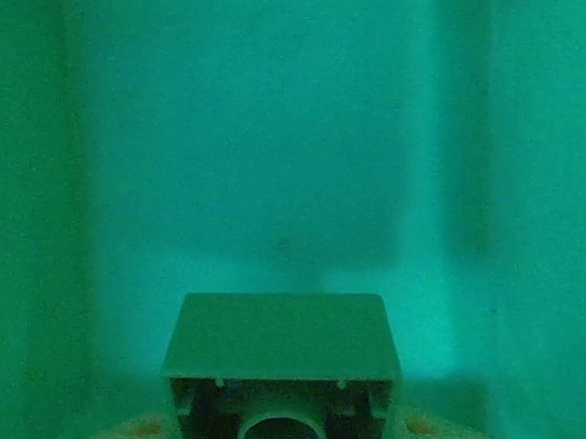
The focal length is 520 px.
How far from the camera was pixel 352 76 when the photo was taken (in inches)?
4.71

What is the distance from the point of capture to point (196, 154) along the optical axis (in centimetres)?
12.2

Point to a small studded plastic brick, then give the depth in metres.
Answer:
(283, 373), 0.068 metres

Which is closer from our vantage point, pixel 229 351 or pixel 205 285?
pixel 229 351

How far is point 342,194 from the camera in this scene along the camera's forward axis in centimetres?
12.3

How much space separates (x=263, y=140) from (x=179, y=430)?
0.071m

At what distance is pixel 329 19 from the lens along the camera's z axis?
0.118 metres

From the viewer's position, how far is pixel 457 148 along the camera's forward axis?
12.1cm

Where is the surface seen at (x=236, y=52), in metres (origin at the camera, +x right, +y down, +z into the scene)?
(-0.013, -0.038, 0.120)

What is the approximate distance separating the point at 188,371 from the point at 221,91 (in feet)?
0.239

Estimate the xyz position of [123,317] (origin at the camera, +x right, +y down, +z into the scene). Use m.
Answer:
(-0.042, 0.024, 0.127)

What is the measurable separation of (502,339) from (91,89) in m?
0.113

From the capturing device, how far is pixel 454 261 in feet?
0.405

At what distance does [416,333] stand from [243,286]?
4.3cm

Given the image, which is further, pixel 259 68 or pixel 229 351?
pixel 259 68

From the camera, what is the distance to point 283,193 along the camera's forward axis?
4.85 inches

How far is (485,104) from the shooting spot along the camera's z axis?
11.9 centimetres
